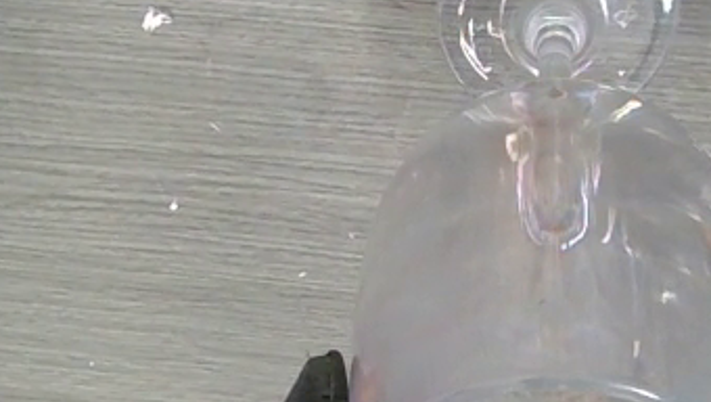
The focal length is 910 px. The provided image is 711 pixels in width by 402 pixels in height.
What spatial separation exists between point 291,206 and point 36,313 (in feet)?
0.357

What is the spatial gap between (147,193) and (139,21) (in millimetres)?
58

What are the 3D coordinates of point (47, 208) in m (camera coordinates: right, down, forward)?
(-0.106, 0.003, 0.318)

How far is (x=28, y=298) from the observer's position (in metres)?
0.335

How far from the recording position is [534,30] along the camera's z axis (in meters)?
0.273

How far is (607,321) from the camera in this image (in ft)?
0.409

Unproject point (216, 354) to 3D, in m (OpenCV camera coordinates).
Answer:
(-0.052, 0.058, 0.337)

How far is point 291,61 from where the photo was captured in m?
0.287

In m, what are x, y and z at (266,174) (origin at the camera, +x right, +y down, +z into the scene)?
(-0.029, -0.008, 0.304)

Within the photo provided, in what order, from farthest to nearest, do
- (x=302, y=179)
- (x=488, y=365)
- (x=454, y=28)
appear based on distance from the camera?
(x=302, y=179) → (x=454, y=28) → (x=488, y=365)

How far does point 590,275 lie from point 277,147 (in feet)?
0.594

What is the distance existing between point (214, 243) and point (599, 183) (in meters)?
0.195

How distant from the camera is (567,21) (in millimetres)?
271

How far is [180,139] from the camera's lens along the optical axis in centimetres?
30.2

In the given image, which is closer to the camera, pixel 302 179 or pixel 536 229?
pixel 536 229

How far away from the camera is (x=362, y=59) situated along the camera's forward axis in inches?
11.17

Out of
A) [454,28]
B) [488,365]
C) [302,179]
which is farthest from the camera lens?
[302,179]

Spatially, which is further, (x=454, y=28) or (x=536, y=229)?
(x=454, y=28)

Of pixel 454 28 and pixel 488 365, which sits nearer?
pixel 488 365

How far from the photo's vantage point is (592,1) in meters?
0.268

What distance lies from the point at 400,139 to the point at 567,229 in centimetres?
16.0

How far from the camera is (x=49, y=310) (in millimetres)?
336
